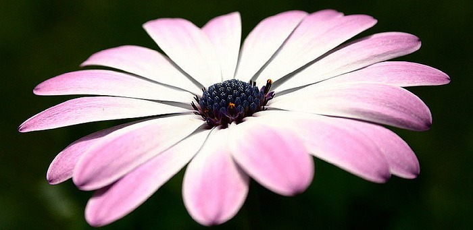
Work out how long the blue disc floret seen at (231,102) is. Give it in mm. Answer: Approximately 13 millimetres.
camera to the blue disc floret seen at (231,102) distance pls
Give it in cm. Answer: Approximately 14.0 centimetres.
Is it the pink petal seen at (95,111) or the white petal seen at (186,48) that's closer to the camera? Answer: The pink petal.
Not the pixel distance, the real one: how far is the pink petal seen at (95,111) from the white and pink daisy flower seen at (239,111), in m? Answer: Approximately 0.022 metres.
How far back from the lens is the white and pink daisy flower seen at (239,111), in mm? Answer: Approximately 139 millimetres.
